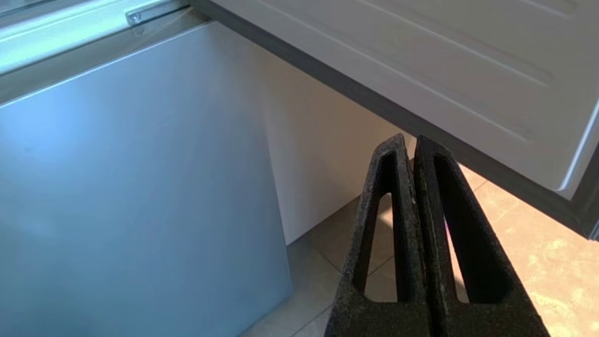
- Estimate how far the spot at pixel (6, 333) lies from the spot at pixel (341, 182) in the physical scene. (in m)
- ~0.759 m
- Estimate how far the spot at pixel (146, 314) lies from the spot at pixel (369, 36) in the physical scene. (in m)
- ~0.718 m
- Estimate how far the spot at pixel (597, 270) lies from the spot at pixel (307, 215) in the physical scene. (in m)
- ~0.785 m
